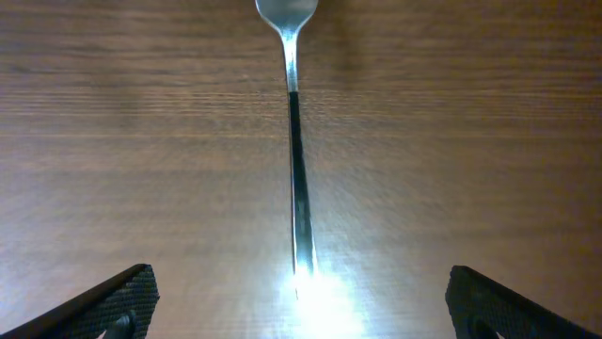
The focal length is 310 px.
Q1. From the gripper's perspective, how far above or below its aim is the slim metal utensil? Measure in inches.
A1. Up 3.0 inches.

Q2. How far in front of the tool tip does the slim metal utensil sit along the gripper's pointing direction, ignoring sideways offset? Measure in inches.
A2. 2.4 inches.

